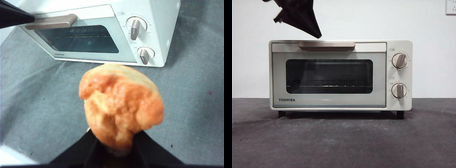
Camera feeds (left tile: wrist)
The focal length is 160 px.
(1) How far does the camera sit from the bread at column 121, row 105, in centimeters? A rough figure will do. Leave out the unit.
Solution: 8
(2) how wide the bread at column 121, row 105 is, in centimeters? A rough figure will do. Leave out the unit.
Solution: 5
